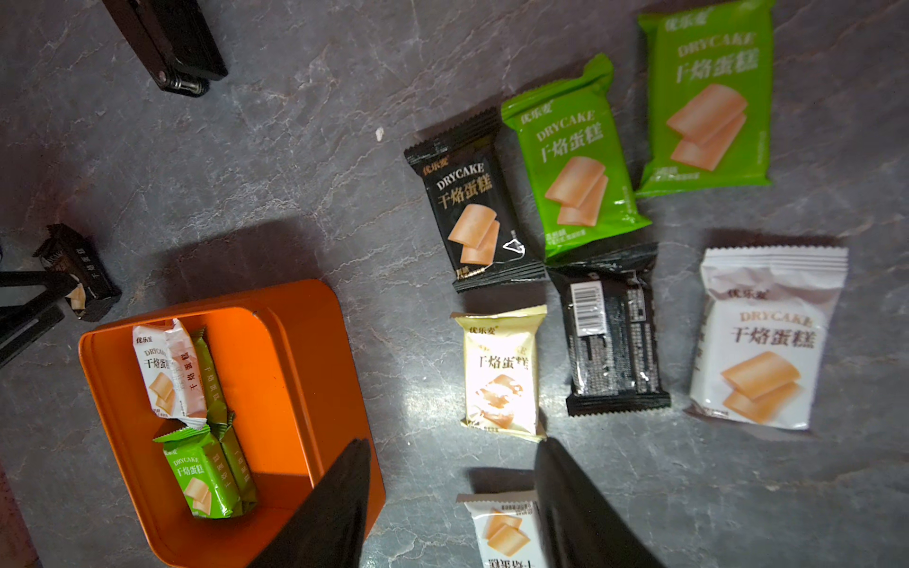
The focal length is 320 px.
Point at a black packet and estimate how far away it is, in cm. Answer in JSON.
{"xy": [456, 162], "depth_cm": 17.1}
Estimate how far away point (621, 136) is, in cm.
16.2
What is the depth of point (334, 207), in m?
0.216
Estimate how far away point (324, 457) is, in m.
0.194
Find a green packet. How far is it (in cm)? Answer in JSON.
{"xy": [708, 46], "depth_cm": 13.4}
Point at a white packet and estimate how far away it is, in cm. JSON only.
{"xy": [774, 288], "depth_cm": 14.6}
